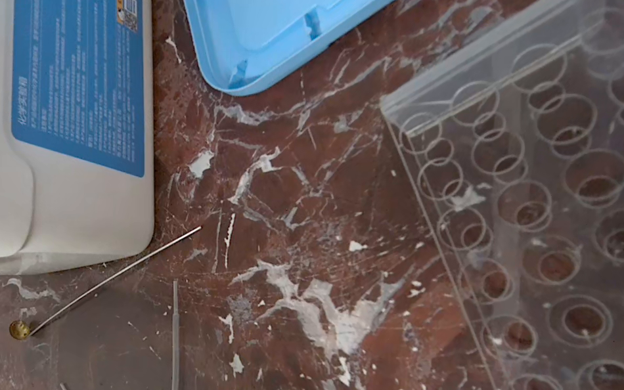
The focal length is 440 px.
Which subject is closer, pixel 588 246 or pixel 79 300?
pixel 588 246

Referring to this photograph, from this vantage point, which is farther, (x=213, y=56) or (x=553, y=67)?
(x=213, y=56)

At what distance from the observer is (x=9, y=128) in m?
0.205

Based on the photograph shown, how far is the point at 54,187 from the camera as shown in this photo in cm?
22.5

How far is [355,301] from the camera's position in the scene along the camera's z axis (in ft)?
0.757

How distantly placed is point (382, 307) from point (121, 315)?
0.649ft

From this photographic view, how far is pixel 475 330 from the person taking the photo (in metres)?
0.206

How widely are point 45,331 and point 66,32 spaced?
257 millimetres

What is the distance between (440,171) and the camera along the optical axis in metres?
0.224

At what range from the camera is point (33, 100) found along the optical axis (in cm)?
22.3

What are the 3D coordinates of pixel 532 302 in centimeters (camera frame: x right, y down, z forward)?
(7.9, 4.0, 19.8)

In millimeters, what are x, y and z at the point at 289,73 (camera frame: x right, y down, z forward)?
(-15, -63, 268)

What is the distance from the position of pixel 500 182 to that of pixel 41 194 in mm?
217

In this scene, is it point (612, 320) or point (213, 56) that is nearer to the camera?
point (612, 320)

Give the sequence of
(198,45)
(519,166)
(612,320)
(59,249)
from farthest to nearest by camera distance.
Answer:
(198,45), (59,249), (519,166), (612,320)

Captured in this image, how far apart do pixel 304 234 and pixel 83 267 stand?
0.214 m

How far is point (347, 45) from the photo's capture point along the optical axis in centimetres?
25.9

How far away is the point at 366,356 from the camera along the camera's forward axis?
0.223 m

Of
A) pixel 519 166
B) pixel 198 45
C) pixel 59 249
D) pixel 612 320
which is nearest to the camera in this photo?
pixel 612 320

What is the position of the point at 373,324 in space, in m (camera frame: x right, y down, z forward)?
(0.027, 0.058, 0.224)

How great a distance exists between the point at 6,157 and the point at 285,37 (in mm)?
168

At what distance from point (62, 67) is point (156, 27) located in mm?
109

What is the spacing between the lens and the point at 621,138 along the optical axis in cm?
19.8
